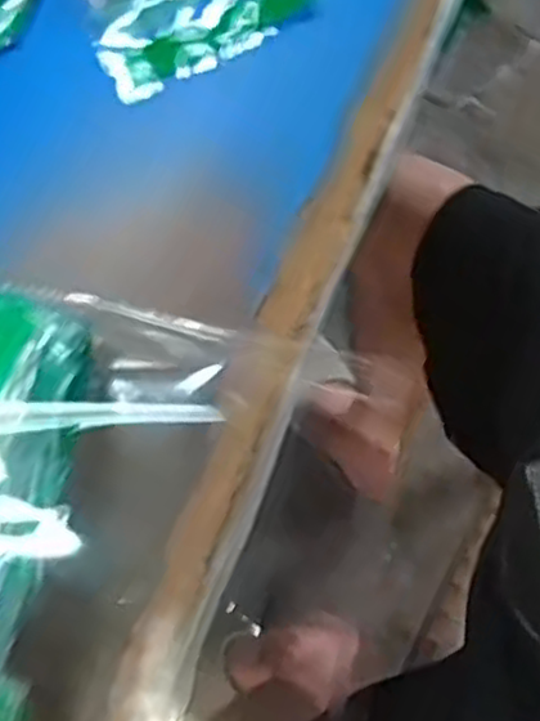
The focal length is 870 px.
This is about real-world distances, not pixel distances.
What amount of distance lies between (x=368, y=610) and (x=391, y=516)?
0.12 meters

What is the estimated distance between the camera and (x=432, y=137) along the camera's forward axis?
1198 millimetres

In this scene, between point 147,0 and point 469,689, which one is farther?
point 469,689

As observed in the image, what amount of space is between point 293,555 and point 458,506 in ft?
0.70

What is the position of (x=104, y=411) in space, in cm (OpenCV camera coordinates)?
(-6.1, 1.9, 32.8)

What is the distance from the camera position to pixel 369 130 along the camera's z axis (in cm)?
42.8

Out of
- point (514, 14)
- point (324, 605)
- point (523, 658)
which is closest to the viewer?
point (523, 658)

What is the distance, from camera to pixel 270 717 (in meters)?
0.77

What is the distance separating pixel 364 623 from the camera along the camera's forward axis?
1077 millimetres

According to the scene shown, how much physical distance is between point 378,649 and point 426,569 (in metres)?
0.11

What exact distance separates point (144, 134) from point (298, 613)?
75.8 centimetres

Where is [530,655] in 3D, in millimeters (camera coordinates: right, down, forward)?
(156, 176, 513)

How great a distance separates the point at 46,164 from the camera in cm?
44.6

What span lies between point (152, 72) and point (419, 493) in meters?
0.79

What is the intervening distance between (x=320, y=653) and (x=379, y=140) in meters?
0.66

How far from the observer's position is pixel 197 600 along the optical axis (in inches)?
15.42

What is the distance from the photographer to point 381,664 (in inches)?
41.64

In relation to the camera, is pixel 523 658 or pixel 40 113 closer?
pixel 40 113

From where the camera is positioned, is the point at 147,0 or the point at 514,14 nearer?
the point at 147,0

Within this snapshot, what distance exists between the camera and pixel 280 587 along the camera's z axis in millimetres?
1073

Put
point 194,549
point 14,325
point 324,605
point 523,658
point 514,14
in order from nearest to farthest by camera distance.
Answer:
point 14,325 → point 194,549 → point 523,658 → point 324,605 → point 514,14

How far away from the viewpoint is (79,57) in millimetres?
435

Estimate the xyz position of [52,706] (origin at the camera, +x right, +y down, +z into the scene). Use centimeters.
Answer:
(-9.8, 15.6, 40.5)
